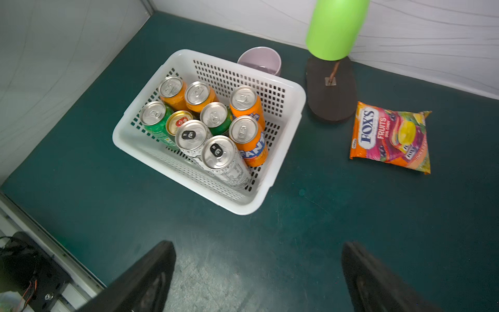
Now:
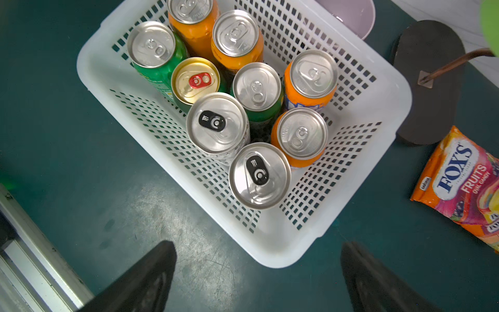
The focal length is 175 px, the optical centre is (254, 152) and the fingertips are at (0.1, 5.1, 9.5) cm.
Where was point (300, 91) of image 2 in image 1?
[239, 109]
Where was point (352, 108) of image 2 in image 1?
[284, 112]
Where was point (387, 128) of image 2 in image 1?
[296, 112]
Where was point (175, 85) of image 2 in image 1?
[168, 129]
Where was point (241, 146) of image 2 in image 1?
[208, 144]
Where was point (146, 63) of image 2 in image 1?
[151, 123]
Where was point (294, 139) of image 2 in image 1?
[239, 134]
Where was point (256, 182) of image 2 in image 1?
[216, 156]
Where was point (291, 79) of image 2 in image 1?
[232, 105]
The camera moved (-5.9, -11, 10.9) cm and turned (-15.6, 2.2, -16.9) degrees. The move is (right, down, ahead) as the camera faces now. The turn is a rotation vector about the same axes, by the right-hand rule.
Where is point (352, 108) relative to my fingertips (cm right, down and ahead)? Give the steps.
Same point in image 1: (284, 112)
Lens distortion: small
With the camera's turn undone = (284, 112) rotated by (15.6, -2.2, 16.9) degrees = (298, 69)
Shift in x = 298 − 352 = -54 px
Pixels from centre = 298 − 254 = 44 px
Depth = (focal length × move right − pixels from centre × move ahead) / shift = (175 × (-5.9) − 44 × 10.9) / (-54) = (-1032.5 − 479.6) / (-54) = -1512.1 / (-54) = 28.0 cm
Right of the camera ≈ 15.7 cm
Down from the camera ≈ -6.7 cm
From the fingertips = (right, down, depth) − fingertips = (15.7, -6.7, 28.0) − (0.1, 5.1, 9.5) = (15.6, -11.8, 18.5) cm
Between the fingers? no
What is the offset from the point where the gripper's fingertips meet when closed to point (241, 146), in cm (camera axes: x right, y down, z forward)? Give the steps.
Same point in image 1: (208, 144)
Lens distortion: small
With the camera's turn undone = (208, 144) rotated by (15.6, -2.2, 16.9) degrees = (210, 79)
Shift in y = 79 − 146 = -67 px
Pixels from centre = 79 − 152 = -73 px
Depth = (focal length × move down − pixels from centre × move ahead) / shift = (175 × (-11) − (-73) × 10.9) / (-67) = (-1925 − (-795.7)) / (-67) = -1129.3 / (-67) = 16.9 cm
Right of the camera = (x − centre x) × depth / focal length = (241 − 254) × 16.9 / 175 = -1.3 cm
Down from the camera = (y − centre y) × depth / focal length = (146 − 152) × 16.9 / 175 = -0.6 cm
From the fingertips = (right, down, depth) − fingertips = (-1.3, -0.6, 16.9) − (0.1, 5.1, 9.5) = (-1.4, -5.7, 7.4) cm
Between the fingers? no
